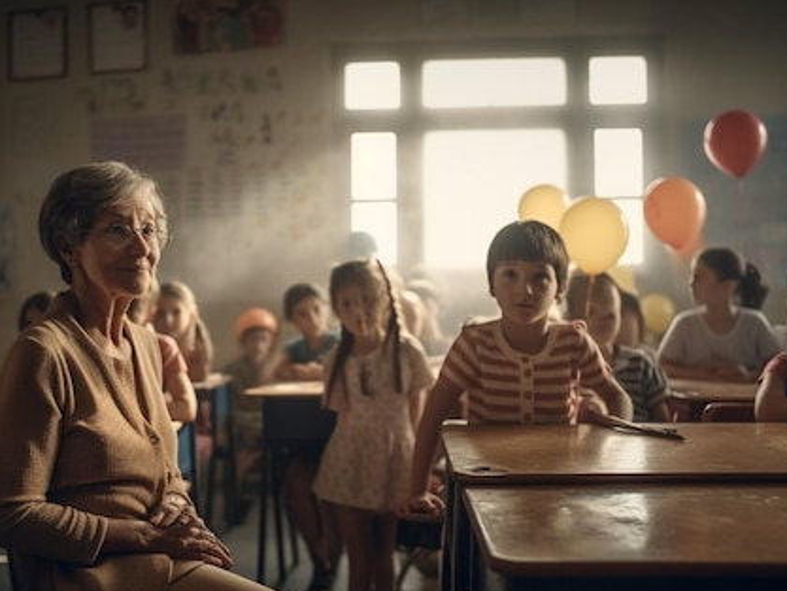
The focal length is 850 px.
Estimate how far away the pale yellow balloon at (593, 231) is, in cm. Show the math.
Opposite edges: (593, 196), (593, 276)
True size ≈ 30.5 cm
Size in pixels = 276 - 196 = 80 px
Depth = focal length × true size / size in pixels = 850 × 30.5 / 80 = 324.1 cm
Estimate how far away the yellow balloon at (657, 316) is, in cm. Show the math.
Opposite edges: (657, 292), (657, 335)
True size ≈ 26.1 cm
Size in pixels = 335 - 292 = 43 px
Depth = focal length × true size / size in pixels = 850 × 26.1 / 43 = 515.9 cm
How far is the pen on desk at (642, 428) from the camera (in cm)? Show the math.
Opposite edges: (590, 418), (684, 438)
True size ≈ 20.0 cm
Size in pixels = √((684 - 590)² + (438 - 418)²) = 96 px
Depth = focal length × true size / size in pixels = 850 × 20.0 / 96 = 177.1 cm
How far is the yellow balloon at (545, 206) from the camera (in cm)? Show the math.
Opposite edges: (520, 196), (566, 209)
True size ≈ 23.3 cm
Size in pixels = √((566 - 520)² + (209 - 196)²) = 48 px
Depth = focal length × true size / size in pixels = 850 × 23.3 / 48 = 412.6 cm
